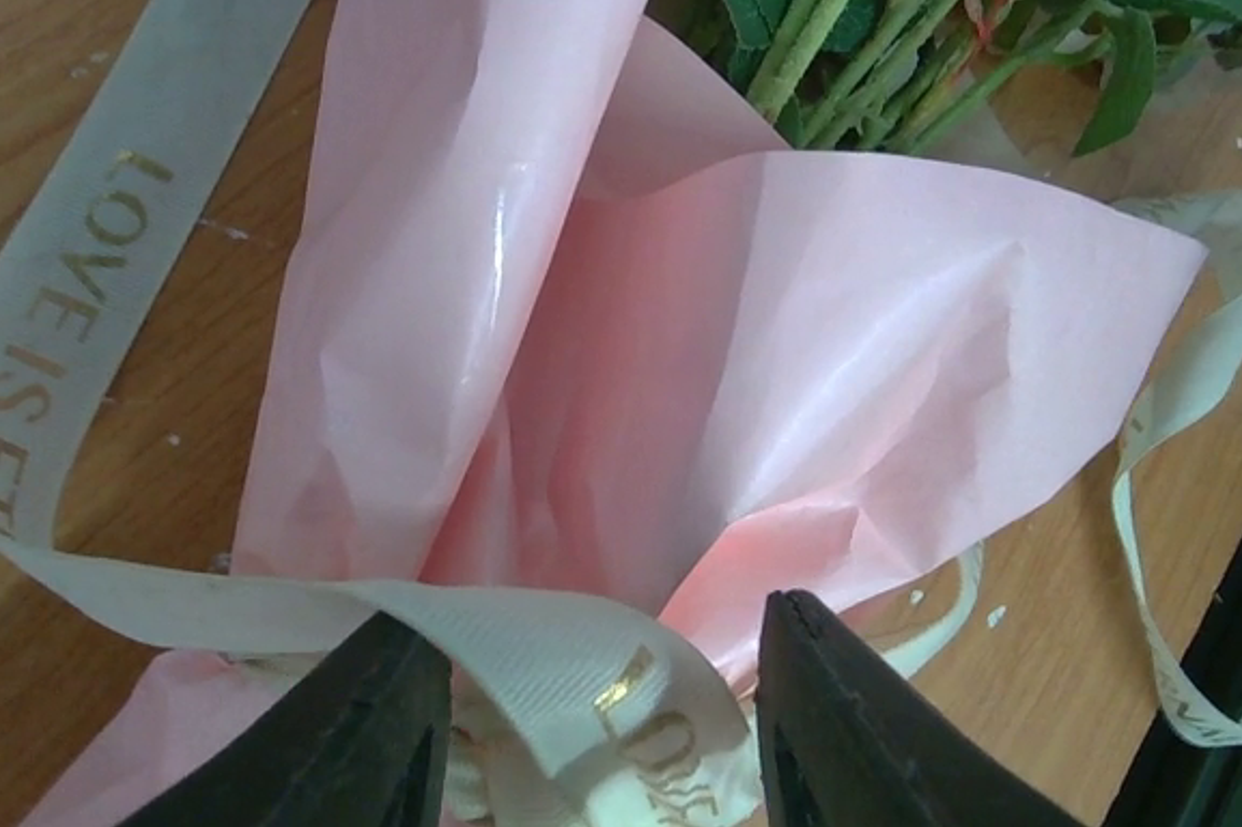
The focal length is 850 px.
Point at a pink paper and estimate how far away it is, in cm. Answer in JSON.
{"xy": [664, 362], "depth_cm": 10.4}
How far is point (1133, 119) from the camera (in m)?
0.21
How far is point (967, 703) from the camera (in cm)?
23.0
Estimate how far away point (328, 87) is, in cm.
12.8
